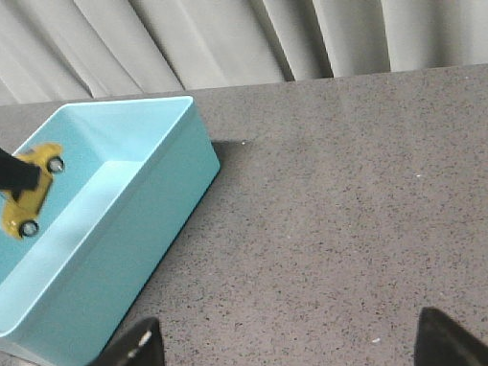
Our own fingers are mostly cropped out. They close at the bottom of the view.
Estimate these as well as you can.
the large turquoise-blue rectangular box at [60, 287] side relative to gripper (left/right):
Left
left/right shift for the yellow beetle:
Left: 256 mm
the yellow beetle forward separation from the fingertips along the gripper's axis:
328 mm
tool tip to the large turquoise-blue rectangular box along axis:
268 mm
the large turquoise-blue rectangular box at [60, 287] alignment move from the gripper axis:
Left: 202 mm and down: 131 mm
